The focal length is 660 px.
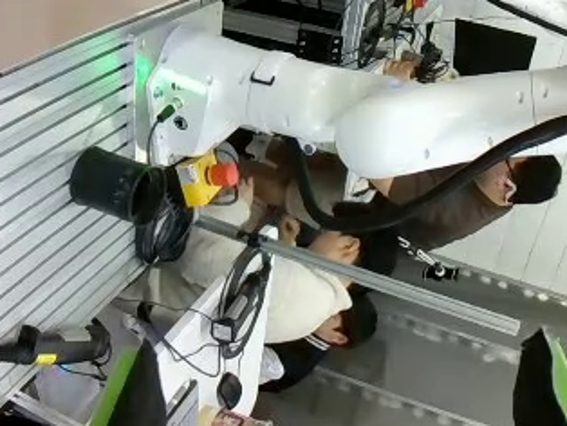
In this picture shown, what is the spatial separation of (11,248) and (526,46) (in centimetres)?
262.1

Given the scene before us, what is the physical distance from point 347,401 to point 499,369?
0.994m

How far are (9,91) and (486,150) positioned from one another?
56.0 centimetres

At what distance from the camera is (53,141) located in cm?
76.0

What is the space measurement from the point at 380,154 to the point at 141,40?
1.196 feet

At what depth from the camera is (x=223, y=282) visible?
116.7cm

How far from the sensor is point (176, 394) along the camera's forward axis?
108.1cm

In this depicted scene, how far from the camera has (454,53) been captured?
2964 millimetres

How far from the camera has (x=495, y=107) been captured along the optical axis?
0.745 metres

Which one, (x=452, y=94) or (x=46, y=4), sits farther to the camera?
(x=452, y=94)

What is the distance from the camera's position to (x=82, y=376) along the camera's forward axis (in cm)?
99.8

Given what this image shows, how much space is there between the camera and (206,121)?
3.026 ft

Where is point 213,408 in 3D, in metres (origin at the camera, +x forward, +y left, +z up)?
(1.270, 0.140, -0.393)

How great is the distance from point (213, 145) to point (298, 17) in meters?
1.295

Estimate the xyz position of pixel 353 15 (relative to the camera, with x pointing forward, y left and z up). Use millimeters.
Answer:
(1888, -206, 589)

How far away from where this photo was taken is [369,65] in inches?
84.00

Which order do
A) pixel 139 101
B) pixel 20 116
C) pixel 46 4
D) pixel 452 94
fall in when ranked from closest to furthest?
pixel 46 4 → pixel 20 116 → pixel 452 94 → pixel 139 101

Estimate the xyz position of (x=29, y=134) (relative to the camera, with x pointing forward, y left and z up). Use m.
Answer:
(0.714, 0.293, 0.088)

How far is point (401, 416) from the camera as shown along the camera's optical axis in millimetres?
3535

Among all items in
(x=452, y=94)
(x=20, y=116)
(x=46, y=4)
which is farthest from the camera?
(x=452, y=94)

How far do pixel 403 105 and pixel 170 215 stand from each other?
17.98 inches
